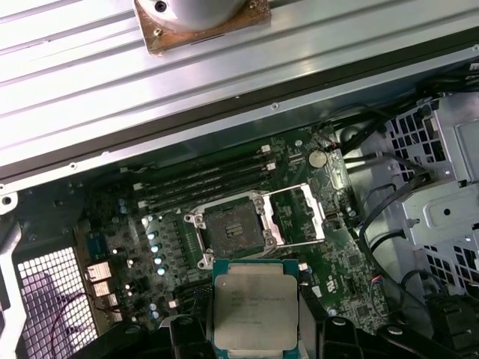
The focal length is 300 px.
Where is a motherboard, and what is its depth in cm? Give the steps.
Location: (272, 197)
Edge pixels: (92, 285), (347, 227)
Size in the image = sqrt((347 - 92)^2 + (285 - 227)^2) = 262 px
Actual size: about 28.6 cm
Distance from the camera = focal length * actual size / size in the image = 300 * 28.6 / 262 = 32.7 cm
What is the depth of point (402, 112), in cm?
31.1
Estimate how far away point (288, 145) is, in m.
0.34
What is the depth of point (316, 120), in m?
0.33
